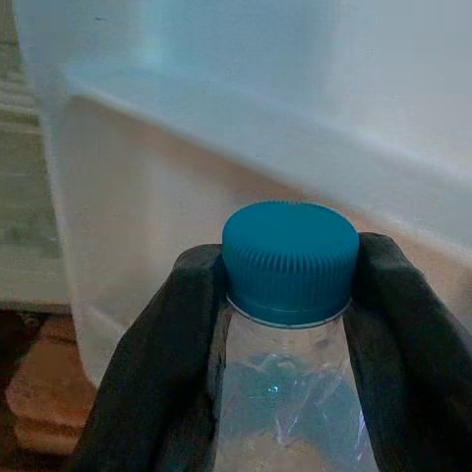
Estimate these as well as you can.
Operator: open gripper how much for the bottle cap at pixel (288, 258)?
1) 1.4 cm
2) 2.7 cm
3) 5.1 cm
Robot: 2)
